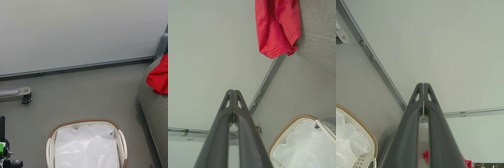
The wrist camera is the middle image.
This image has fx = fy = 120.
Q: The spot at (209, 45) closer than 30 cm to the lens?
A: No
Q: distance from camera to the spot at (255, 87), in cm?
A: 79.5 cm
Q: Which one is closer up, the spot at (192, 26) or the spot at (185, 109)?
A: The spot at (192, 26)
Q: Distance from camera: which is greater, the spot at (333, 38) or the spot at (258, 72)?
A: The spot at (258, 72)
Q: i need the depth for the spot at (278, 11)
Report lengths in cm.
A: 26.1 cm
